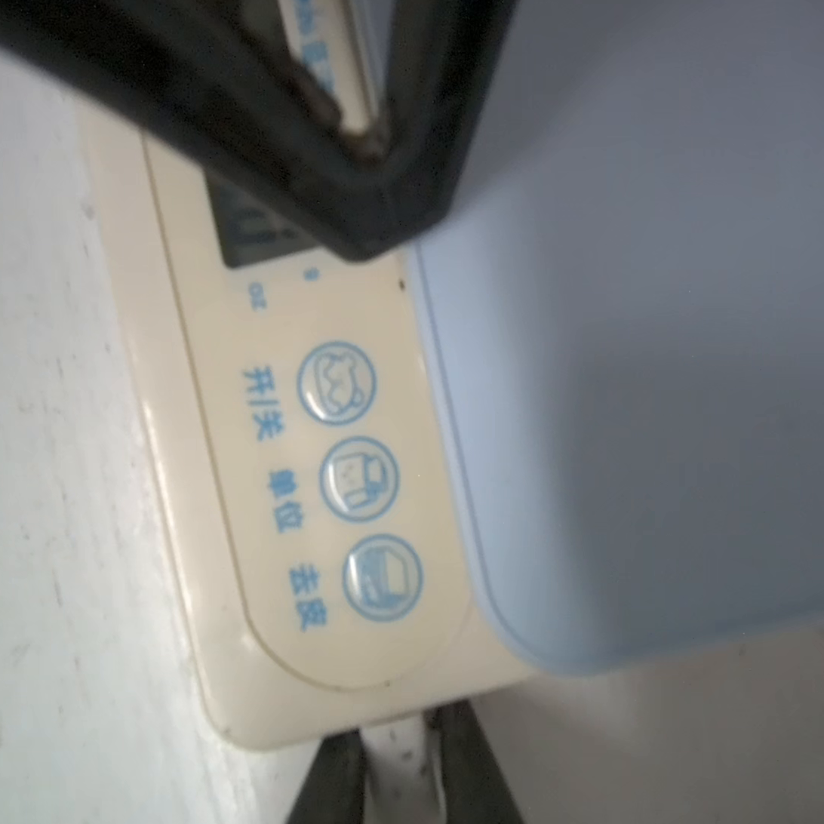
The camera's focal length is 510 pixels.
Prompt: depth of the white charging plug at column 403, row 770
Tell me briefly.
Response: The white charging plug at column 403, row 770 sits about 9.5 centimetres away.

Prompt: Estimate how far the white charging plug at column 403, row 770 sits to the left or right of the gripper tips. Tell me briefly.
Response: My estimate is 0.1 centimetres right.

